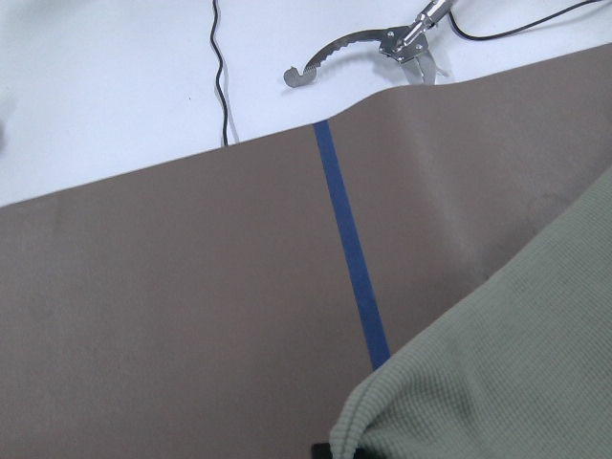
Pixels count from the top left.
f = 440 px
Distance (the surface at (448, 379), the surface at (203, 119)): 38.7 centimetres
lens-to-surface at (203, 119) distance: 48.1 centimetres
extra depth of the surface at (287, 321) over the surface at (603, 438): 5.8 centimetres
